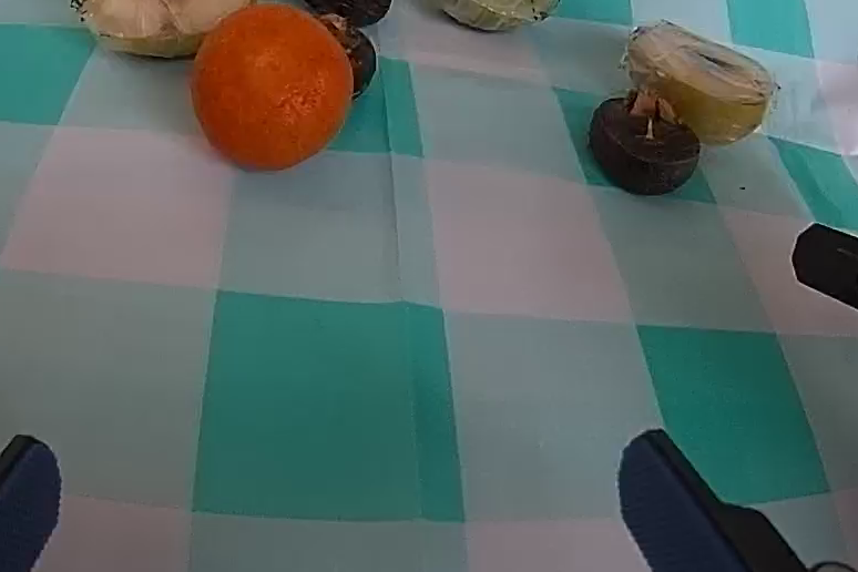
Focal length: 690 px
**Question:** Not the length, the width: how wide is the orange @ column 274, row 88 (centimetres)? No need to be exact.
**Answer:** 4

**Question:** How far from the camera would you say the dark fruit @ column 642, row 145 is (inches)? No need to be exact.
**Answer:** 8

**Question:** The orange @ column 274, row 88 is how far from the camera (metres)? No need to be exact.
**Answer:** 0.17

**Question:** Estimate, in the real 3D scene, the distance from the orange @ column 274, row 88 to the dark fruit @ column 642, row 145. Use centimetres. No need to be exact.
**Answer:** 12

